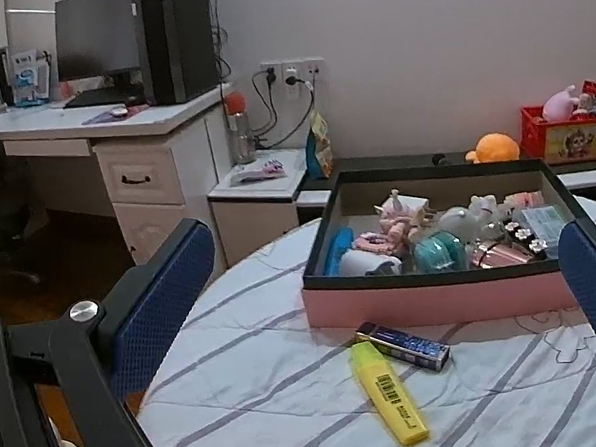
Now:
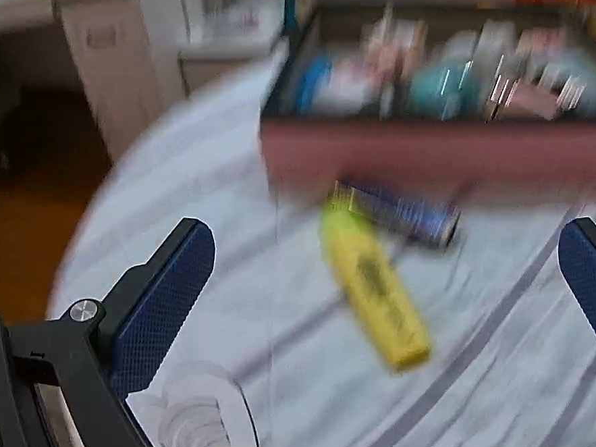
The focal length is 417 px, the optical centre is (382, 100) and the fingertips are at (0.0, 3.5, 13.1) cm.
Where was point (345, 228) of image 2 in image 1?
[367, 356]
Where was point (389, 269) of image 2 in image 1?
[400, 381]
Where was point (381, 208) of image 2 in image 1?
[393, 346]
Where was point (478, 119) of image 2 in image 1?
[467, 270]
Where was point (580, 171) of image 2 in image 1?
[547, 307]
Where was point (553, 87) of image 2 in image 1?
[527, 240]
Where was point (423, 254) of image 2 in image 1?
[424, 373]
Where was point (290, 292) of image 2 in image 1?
[331, 402]
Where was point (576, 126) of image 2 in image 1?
[538, 274]
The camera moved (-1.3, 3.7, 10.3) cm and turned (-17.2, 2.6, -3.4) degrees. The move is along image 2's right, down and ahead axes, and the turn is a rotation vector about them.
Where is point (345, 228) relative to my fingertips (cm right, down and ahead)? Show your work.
Same point in image 1: (367, 356)
Lens distortion: too large to triangulate
Depth ≈ 22.0 cm
Right of the camera ≈ -2.0 cm
Down from the camera ≈ 7.0 cm
Offset = (right, down, depth) − fingertips = (-2.0, 7.0, 22.0) − (0.0, 3.5, 13.1) = (-2.0, 3.5, 8.9) cm
Between the fingers? no
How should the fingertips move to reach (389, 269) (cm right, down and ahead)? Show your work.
Same point in image 1: (400, 381)
Lens distortion: too large to triangulate
Depth ≈ 19.8 cm
Right of the camera ≈ 0.4 cm
Down from the camera ≈ 8.5 cm
Offset = (right, down, depth) − fingertips = (0.4, 8.5, 19.8) − (0.0, 3.5, 13.1) = (0.4, 5.0, 6.7) cm
Between the fingers? no
